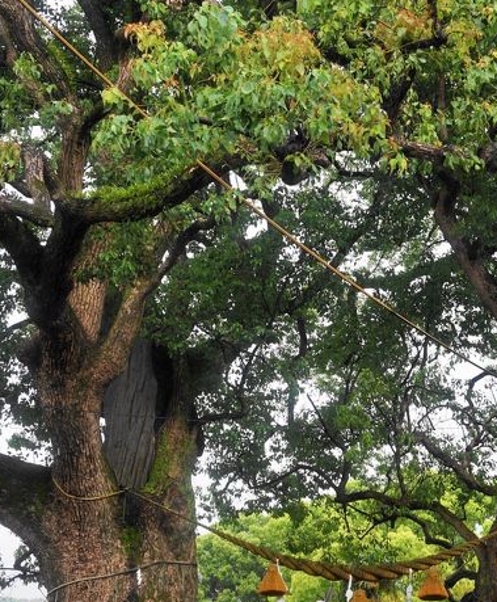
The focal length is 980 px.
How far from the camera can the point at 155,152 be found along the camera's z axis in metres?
10.3

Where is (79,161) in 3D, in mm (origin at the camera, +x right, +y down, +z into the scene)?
(-2093, -1717, 12483)

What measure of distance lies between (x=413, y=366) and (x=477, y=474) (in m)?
2.26

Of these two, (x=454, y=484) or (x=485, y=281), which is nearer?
(x=485, y=281)

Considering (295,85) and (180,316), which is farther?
(180,316)

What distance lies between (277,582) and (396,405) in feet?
16.1

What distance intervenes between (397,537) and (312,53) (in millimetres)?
19038

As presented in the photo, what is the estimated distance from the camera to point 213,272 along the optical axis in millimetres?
15651

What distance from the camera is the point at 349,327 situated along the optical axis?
57.3ft

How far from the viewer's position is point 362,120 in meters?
10.7

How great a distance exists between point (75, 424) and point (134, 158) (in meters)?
3.65

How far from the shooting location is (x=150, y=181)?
1098 cm

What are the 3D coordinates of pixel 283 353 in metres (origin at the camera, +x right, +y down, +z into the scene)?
(0.62, 0.92, 17.20)

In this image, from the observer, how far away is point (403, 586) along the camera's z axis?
79.2ft

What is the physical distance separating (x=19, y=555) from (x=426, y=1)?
1227 centimetres

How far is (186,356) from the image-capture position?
53.1 feet

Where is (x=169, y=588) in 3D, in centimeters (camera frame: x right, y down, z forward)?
(-109, 397, 1345)

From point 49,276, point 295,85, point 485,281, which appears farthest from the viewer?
point 485,281

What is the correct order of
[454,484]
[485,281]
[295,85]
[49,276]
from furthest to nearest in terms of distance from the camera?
1. [454,484]
2. [485,281]
3. [49,276]
4. [295,85]

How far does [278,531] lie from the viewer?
30.9 meters

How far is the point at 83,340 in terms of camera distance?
12.9m

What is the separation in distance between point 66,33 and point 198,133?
8259 millimetres
